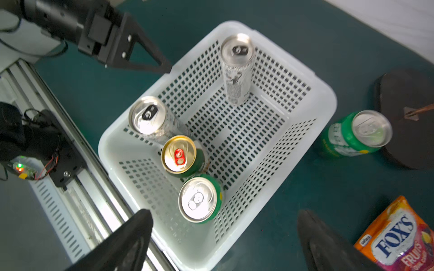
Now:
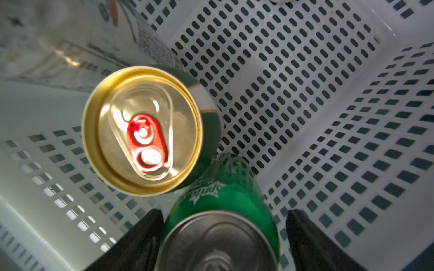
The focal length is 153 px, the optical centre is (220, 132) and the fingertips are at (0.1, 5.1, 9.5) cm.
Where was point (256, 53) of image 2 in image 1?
[226, 126]
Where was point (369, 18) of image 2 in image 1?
[277, 111]
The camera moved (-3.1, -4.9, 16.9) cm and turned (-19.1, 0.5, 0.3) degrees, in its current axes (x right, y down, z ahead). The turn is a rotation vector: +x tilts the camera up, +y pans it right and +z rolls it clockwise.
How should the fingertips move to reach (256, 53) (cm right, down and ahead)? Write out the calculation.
In image 1: (226, 126)
Lens distortion: small
Without the rotation = (226, 126) rotated by (19.1, -0.5, -0.3) degrees = (225, 72)
Shift in x = 225 - 256 = -31 px
Pixels from centre = 225 - 220 = 5 px
Depth = (focal length × move right - pixels from centre × move ahead) / shift = (153 × (-3.1) - 5 × 16.9) / (-31) = (-474.3 - 84.5) / (-31) = -558.8 / (-31) = 18.0 cm
Right of the camera ≈ 4.3 cm
Down from the camera ≈ -8.7 cm
From the fingertips = (right, down, depth) - fingertips = (4.3, -8.7, 18.0) - (0.1, 5.1, 9.5) = (4.2, -13.8, 8.5) cm
Is that point where the fingertips would close? no
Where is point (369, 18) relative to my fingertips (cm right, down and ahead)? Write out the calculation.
In image 1: (277, 111)
Lens distortion: small
Without the rotation = (277, 111) rotated by (19.1, -0.5, -0.3) degrees = (281, 54)
Shift in x = 281 - 369 = -88 px
Pixels from centre = 281 - 220 = 61 px
Depth = (focal length × move right - pixels from centre × move ahead) / shift = (153 × (-3.1) - 61 × 16.9) / (-88) = (-474.3 - 1030.9) / (-88) = -1505.2 / (-88) = 17.1 cm
Right of the camera ≈ 16.8 cm
Down from the camera ≈ -12.1 cm
From the fingertips = (right, down, depth) - fingertips = (16.8, -12.1, 17.1) - (0.1, 5.1, 9.5) = (16.7, -17.2, 7.6) cm
Is that point where the fingertips would close? no
